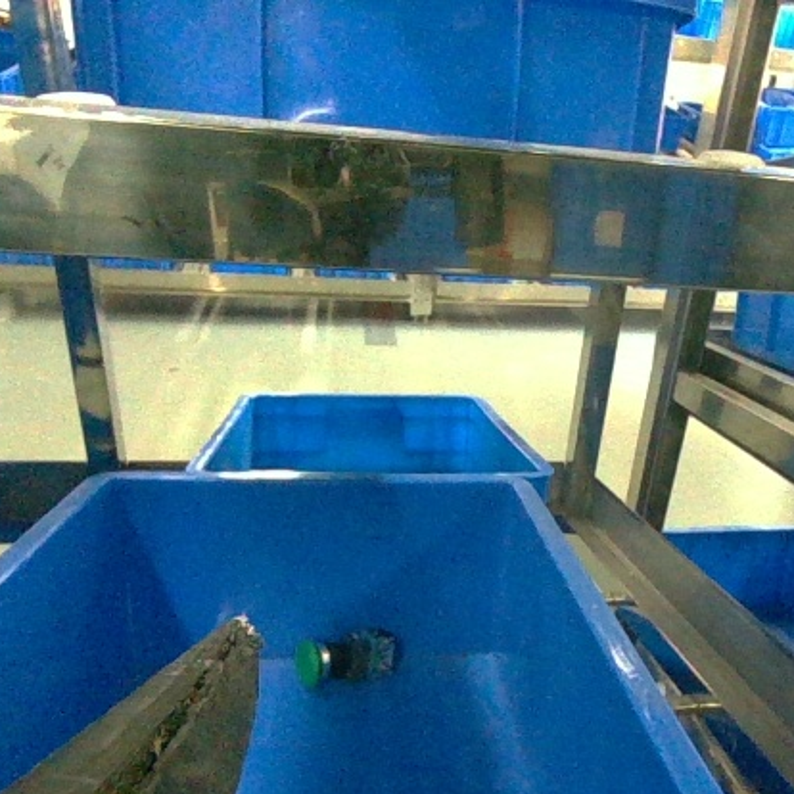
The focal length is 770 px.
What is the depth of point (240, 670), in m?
0.09
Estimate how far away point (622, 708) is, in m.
0.36
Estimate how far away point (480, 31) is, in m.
0.56
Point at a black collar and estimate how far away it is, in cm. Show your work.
Location: (344, 658)
Edges: (296, 668), (397, 649)
Apparent span = √((397 − 296)² + (668 − 649)²) = 103 px
Actual span ≈ 8.3 cm
Distance from the camera = focal length × actual span ÷ apparent span = 770 × 8.3 ÷ 103 = 62.0 cm
